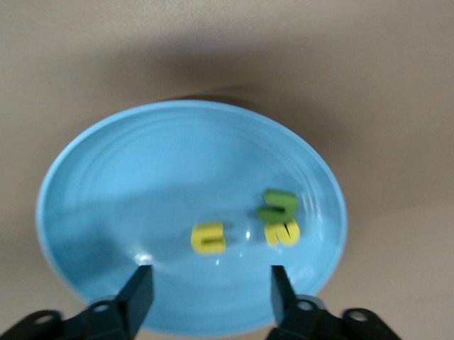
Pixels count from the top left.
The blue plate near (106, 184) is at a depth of 179 millimeters.
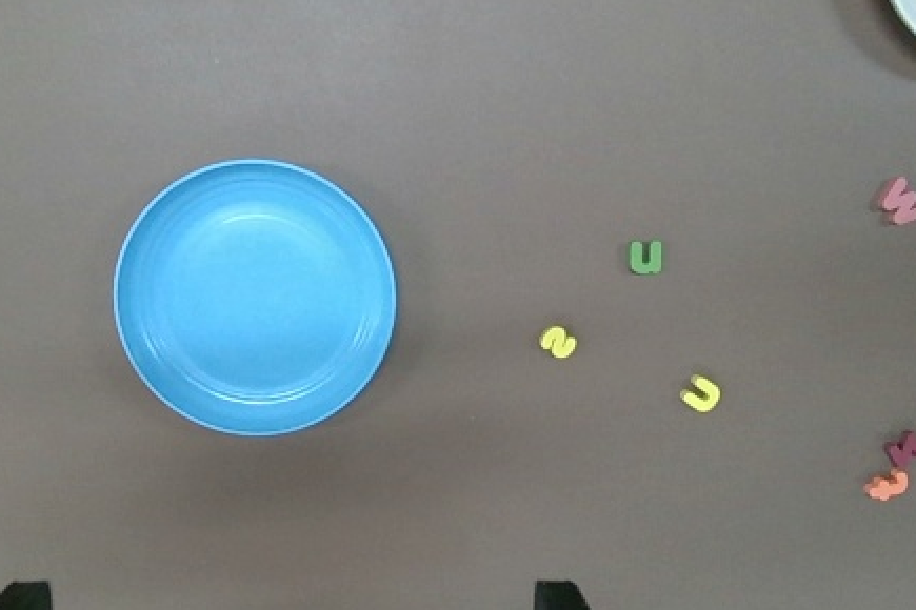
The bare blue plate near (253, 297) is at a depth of 593 millimeters.
